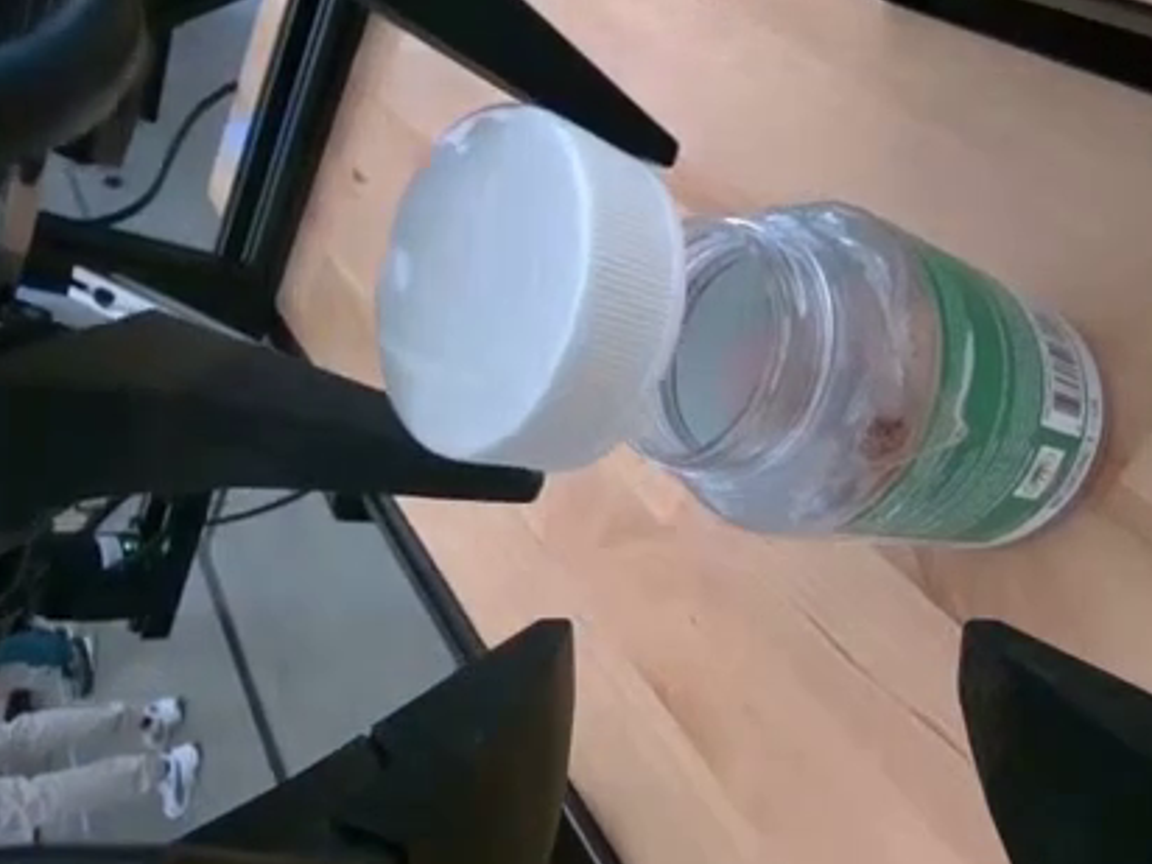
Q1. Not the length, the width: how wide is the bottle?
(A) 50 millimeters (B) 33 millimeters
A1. (A) 50 millimeters

